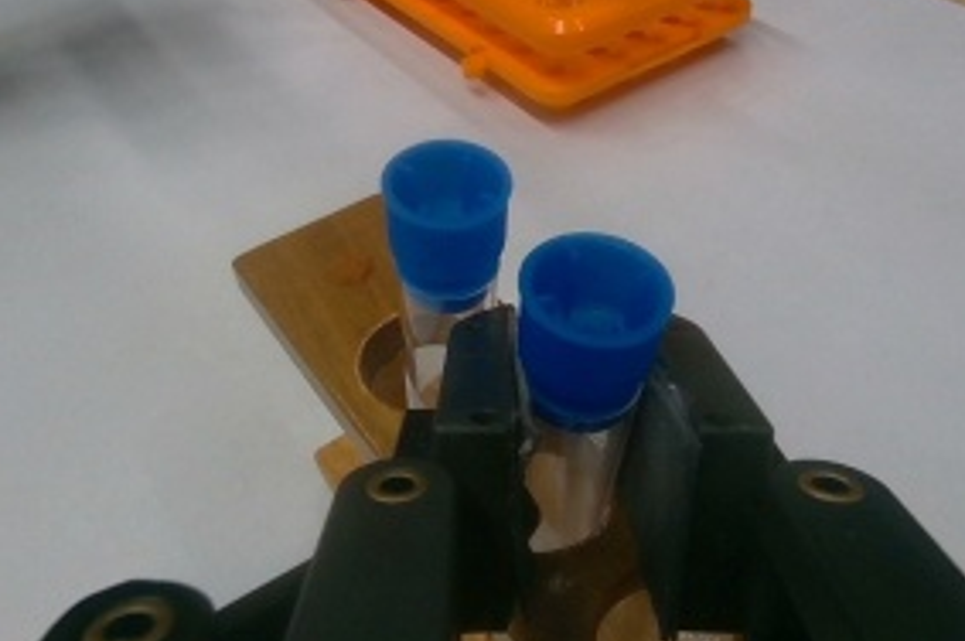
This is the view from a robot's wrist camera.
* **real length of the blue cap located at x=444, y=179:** 1.8 cm
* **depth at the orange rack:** 29.5 cm
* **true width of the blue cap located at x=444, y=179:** 1.1 cm
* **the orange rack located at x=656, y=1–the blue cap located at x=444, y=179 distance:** 25.8 cm
